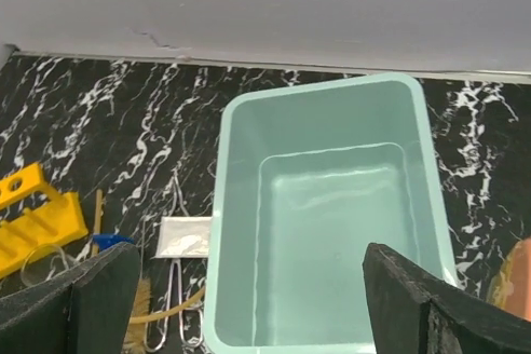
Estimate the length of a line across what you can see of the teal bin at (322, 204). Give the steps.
Physical size ≈ 21.2 cm
Edge pixels: (211, 239), (444, 208)
Size in the image = √((444 − 211)² + (239 − 208)²) = 235 px
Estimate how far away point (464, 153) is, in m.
0.591
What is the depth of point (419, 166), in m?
0.452
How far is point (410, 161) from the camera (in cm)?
53.0
